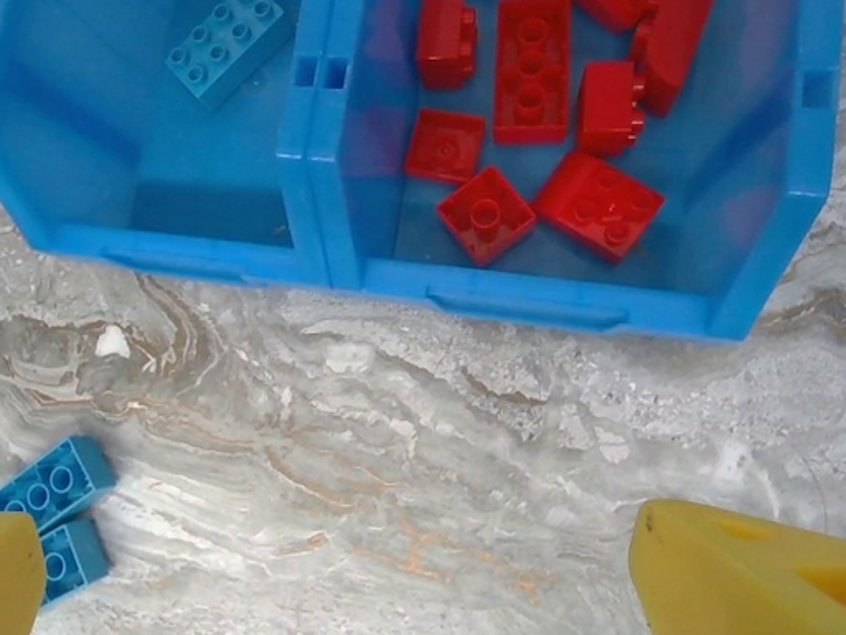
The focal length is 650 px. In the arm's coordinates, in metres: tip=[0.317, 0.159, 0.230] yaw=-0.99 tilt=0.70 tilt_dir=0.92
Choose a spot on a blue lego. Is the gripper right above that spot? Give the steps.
Blue lego: pixel (248, 28)
Going straight down, the gripper lands at: (462, 462)
Gap right in the picture ≈ -0.092 m
Gap up in the picture ≈ 0.219 m
Picture right, in the arm's axes = (cos(yaw), sin(yaw)) = (cos(-0.99), sin(-0.99)) = (0.549, -0.836)
Picture up, in the arm's axes = (-sin(yaw), cos(yaw)) = (0.836, 0.549)
Move = gap right × picture right + gap up × picture up = -0.092 × (0.549, -0.836) + 0.219 × (0.836, 0.549) = (0.133, 0.197) m
Target = tip + move = (0.317, 0.159) + (0.133, 0.197) = (0.450, 0.356) m
Distance to move = √(0.133² + 0.197²) = 0.238 m
Lined up (within 0.02 m)? 0.238 ≥ 0.02, so no
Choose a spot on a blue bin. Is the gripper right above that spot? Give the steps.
Blue bin: pixel (159, 211)
Going straight down, the gripper lands at: (462, 462)
Gap right in the picture ≈ -0.154 m
Gap up in the picture ≈ 0.136 m
Picture right, in the arm's axes = (cos(yaw), sin(yaw)) = (cos(-0.99), sin(-0.99)) = (0.549, -0.836)
Picture up, in the arm's axes = (-sin(yaw), cos(yaw)) = (0.836, 0.549)
Move = gap right × picture right + gap up × picture up = -0.154 × (0.549, -0.836) + 0.136 × (0.836, 0.549) = (0.029, 0.203) m
Target = tip + move = (0.317, 0.159) + (0.029, 0.203) = (0.346, 0.362) m
Distance to move = √(0.029² + 0.203²) = 0.205 m
Lined up (within 0.02 m)? 0.205 ≥ 0.02, so no
